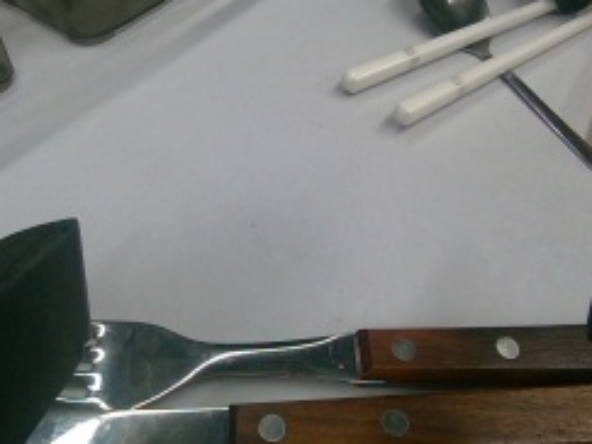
Prompt: What depth does the camera see the spot at pixel (37, 113) at? Tell me briefly.
Response: Roughly 0.183 m from the viewpoint.

Prompt: From where this photo was taken, how far away is the wooden-handled fork at (454, 354)? Tell me briefly.
Response: About 0.131 m from the camera.

Prompt: Along the viewing direction, how far away is the spot at pixel (400, 106)? Tell me briefly.
Response: 0.193 m from the camera.

Prompt: Farther one, the spot at pixel (127, 28) or the spot at pixel (259, 162)? Tell me briefly.
Response: Probably the spot at pixel (127, 28).

Prompt: From the camera, how far is the spot at pixel (454, 376)? Tell me briefly.
Response: It's 0.130 m away.

Prompt: I'd like the distance from the camera to the spot at pixel (276, 293). Tell me briefly.
Response: Its depth is about 0.149 m.

Prompt: Taking depth into account, what's the distance between the spot at pixel (127, 28) and the wooden-handled fork at (454, 354)? Tell me briefly.
Response: About 0.180 m, straight-line.

Prompt: Please tell me the depth of the spot at pixel (142, 206) as seen from the camera. Tell me briefly.
Response: About 0.163 m.

